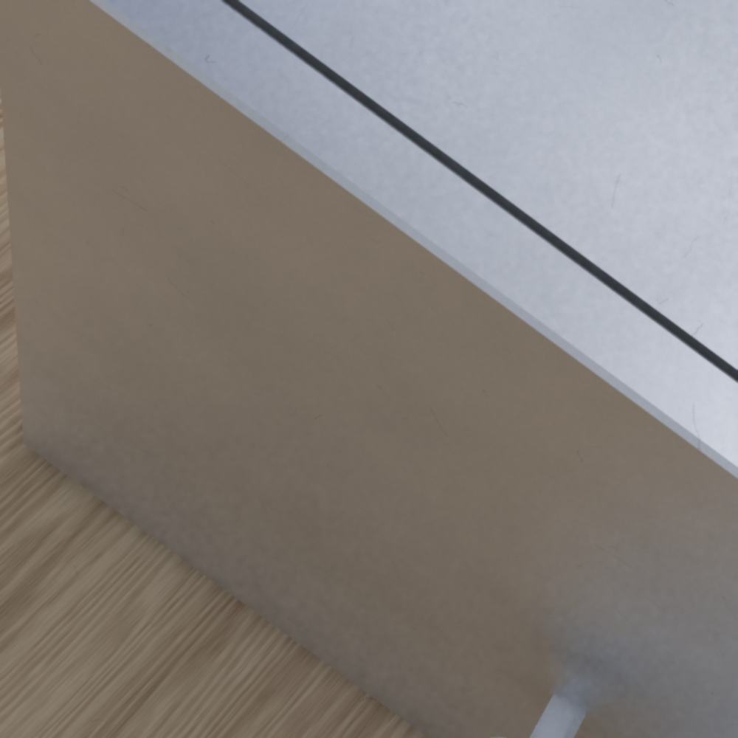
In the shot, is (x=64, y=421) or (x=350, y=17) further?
(x=64, y=421)

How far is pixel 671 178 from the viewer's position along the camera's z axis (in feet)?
0.61

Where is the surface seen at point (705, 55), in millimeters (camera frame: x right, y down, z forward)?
(57, -54, 197)

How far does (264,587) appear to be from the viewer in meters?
0.40

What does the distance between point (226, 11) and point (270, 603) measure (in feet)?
0.92

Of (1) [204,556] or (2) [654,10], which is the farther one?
(1) [204,556]

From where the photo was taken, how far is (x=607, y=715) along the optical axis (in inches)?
11.76

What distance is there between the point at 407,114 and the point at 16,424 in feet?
1.01

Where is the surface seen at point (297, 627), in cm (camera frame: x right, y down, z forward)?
(-2.6, 9.5, 42.4)

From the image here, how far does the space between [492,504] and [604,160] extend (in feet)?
0.26

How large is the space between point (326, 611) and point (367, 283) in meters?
0.21

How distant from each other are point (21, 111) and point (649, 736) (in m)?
0.21

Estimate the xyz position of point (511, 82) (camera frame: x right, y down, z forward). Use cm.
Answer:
(2.3, -4.6, 18.5)

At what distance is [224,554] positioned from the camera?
0.40m

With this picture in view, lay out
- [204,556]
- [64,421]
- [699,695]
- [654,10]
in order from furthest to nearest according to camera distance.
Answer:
[204,556]
[64,421]
[699,695]
[654,10]

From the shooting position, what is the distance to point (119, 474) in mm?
392

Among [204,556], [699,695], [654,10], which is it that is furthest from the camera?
[204,556]

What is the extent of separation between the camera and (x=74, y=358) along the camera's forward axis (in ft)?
1.04

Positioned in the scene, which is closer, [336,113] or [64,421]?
[336,113]

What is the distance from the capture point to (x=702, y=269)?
183mm

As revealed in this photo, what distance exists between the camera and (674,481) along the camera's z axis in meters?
0.18

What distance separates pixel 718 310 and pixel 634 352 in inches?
0.68

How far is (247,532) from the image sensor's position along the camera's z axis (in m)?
0.36
